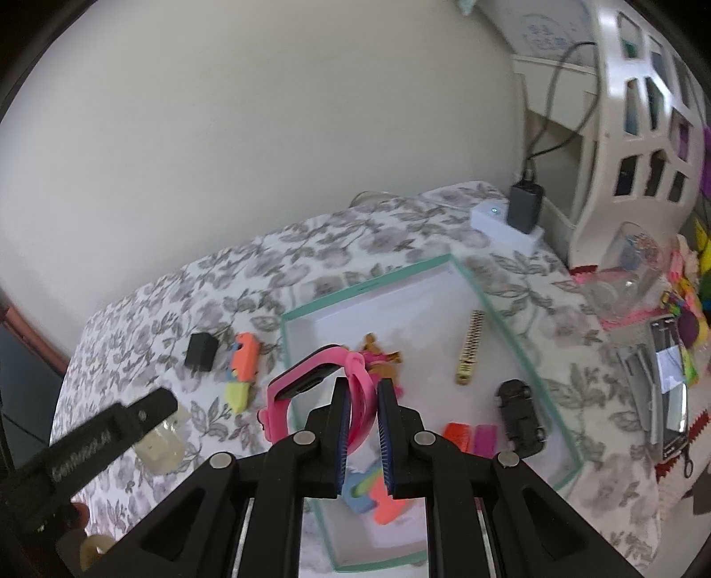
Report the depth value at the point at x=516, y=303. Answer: 29.5 cm.
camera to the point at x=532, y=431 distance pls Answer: 18.6 cm.
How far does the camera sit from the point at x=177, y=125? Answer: 34.0 cm.
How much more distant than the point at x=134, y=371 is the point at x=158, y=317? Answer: 7.7 cm.
